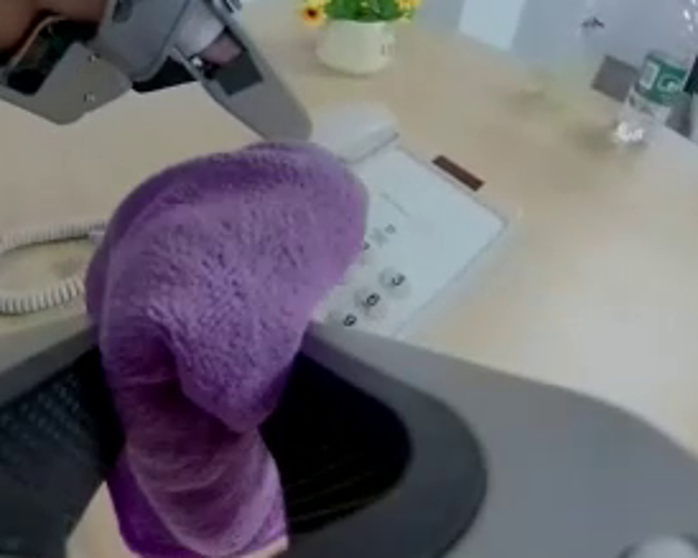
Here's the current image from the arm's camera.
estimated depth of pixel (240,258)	8.4 cm.
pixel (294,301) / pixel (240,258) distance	1.6 cm.
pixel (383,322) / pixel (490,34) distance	138.1 cm.
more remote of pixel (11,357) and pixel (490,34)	Pixel (490,34).
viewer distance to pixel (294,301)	9.2 cm.
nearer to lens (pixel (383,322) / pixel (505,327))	Pixel (383,322).
